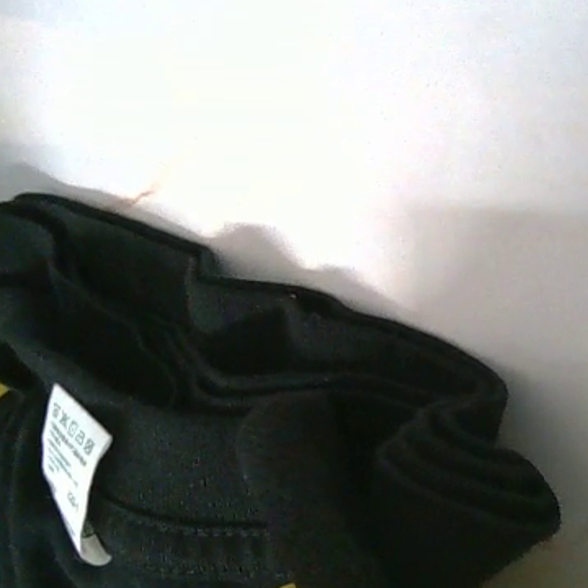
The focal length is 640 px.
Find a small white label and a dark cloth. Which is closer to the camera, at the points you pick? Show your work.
Small white label: at (77, 441), depth ≈ 12.0 cm
Dark cloth: at (306, 438), depth ≈ 8.3 cm
Depths: 8.3 < 12.0
Answer: dark cloth
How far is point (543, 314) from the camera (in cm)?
8.6
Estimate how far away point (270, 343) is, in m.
0.114
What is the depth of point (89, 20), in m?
0.149
